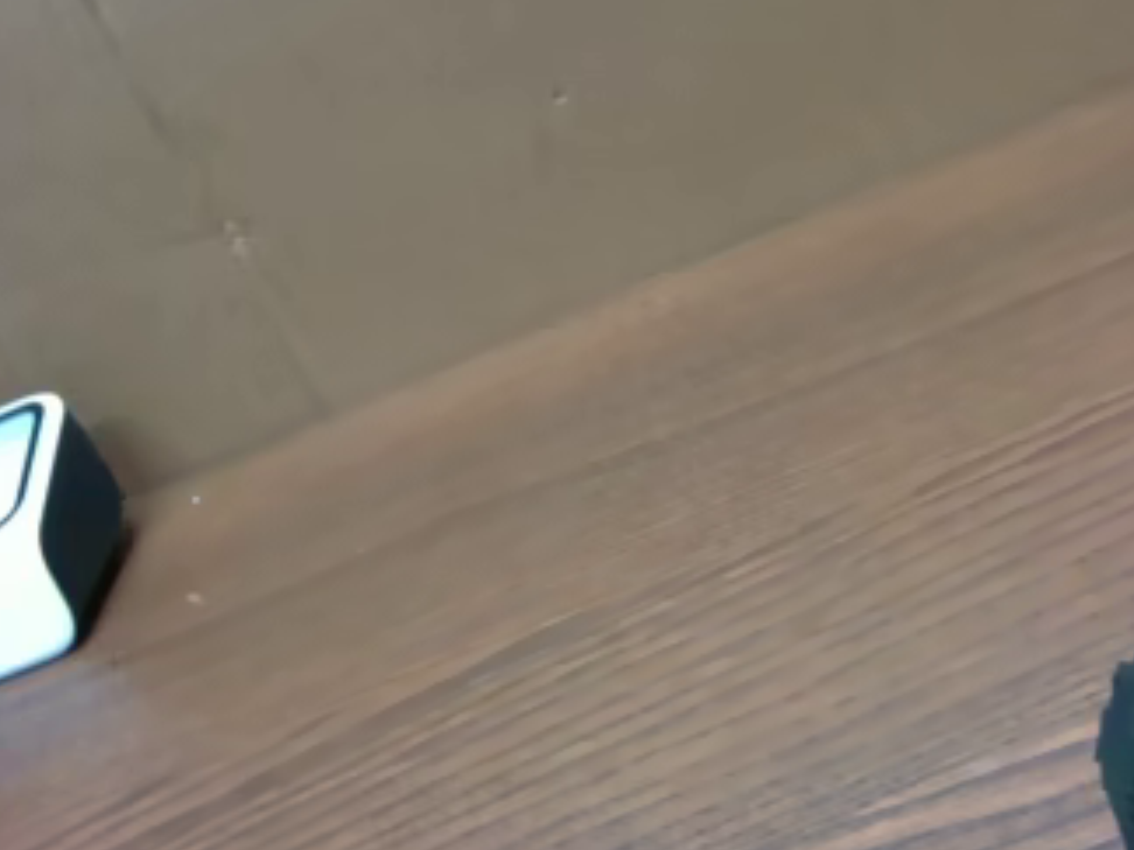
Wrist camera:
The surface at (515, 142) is 10.5 cm above the table.
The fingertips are 19.5 cm off the table.
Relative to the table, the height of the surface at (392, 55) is 17.4 cm.
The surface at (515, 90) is 13.1 cm above the table.
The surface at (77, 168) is 18.7 cm above the table.
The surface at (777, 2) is 11.8 cm above the table.
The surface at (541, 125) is 10.8 cm above the table.
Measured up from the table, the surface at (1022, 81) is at 2.3 cm.
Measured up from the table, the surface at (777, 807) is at 0.0 cm.
